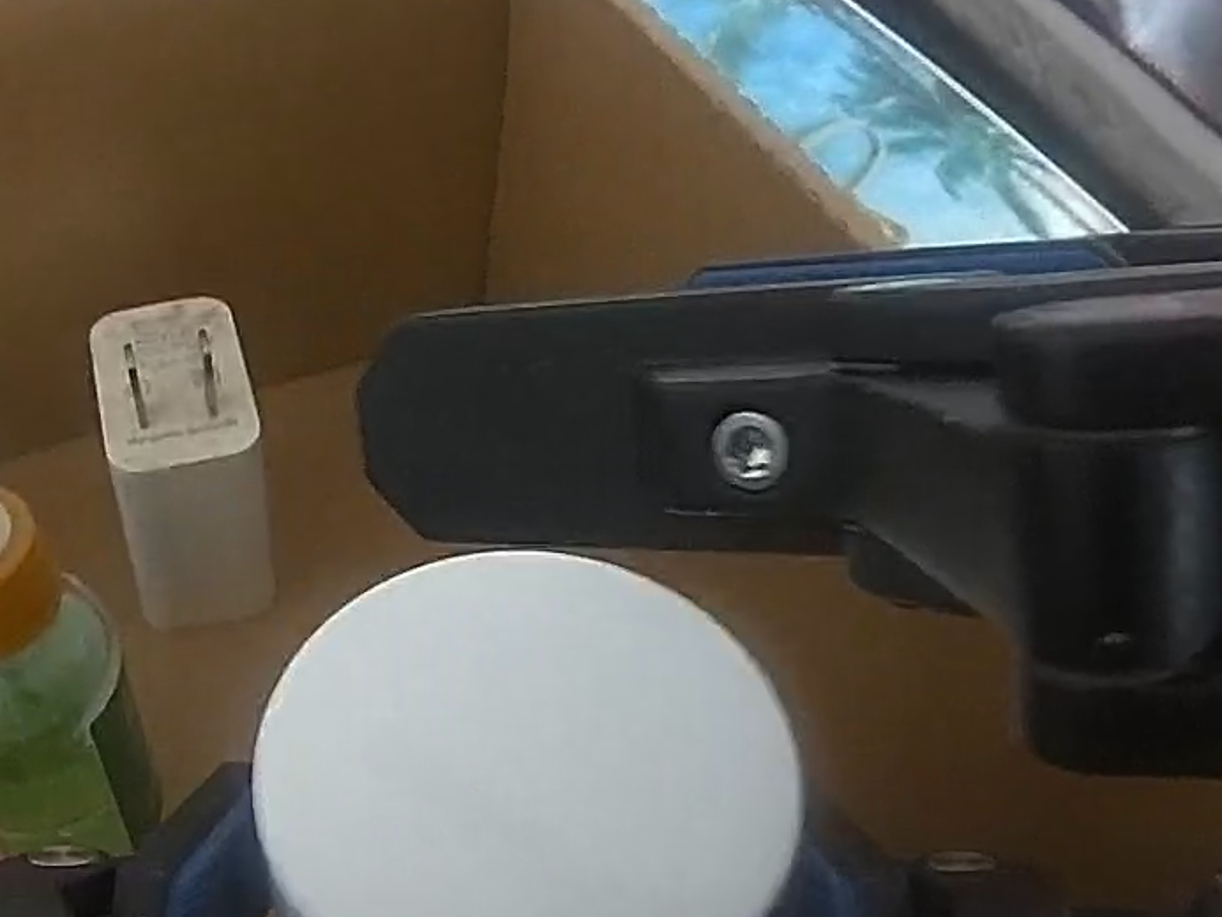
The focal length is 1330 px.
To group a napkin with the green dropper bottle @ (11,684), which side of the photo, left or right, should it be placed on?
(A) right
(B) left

B

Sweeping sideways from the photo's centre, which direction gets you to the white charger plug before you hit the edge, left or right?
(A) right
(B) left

B

